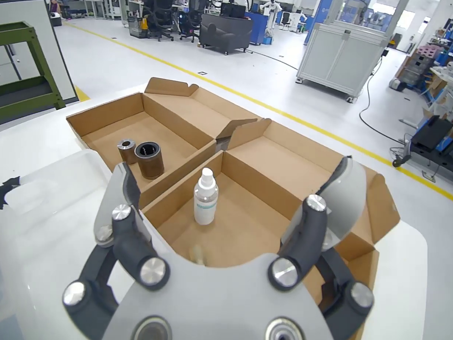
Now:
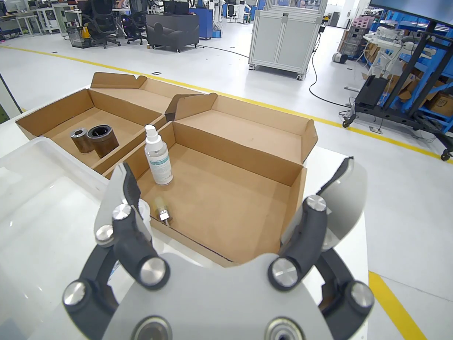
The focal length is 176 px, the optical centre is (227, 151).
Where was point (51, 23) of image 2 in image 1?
[115, 10]
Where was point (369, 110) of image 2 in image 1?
[425, 153]
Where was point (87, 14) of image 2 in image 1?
[148, 6]
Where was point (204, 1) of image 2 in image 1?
[260, 6]
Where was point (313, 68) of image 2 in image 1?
[367, 93]
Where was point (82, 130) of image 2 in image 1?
[130, 142]
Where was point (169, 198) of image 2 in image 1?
[208, 247]
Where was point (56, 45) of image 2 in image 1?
[115, 31]
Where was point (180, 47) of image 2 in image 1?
[229, 49]
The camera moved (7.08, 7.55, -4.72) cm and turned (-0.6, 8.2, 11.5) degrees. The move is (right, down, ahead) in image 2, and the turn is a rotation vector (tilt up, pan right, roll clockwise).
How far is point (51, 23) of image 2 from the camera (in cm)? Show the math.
Match in image 1: (115, 10)
Lens distortion: too large to triangulate
Estimated depth ≈ 364.5 cm
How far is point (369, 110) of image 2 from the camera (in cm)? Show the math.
Match in image 1: (425, 153)
Lens distortion: too large to triangulate
Estimated depth ≈ 158.4 cm
